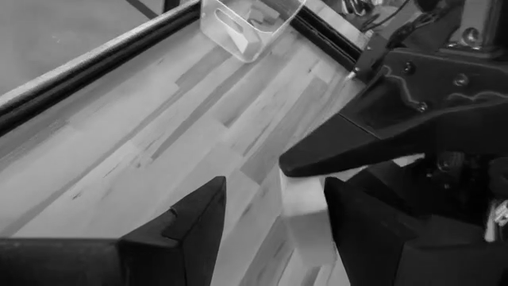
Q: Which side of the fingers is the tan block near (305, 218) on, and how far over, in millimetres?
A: Right 8 mm
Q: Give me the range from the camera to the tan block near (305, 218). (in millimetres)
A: 94 mm
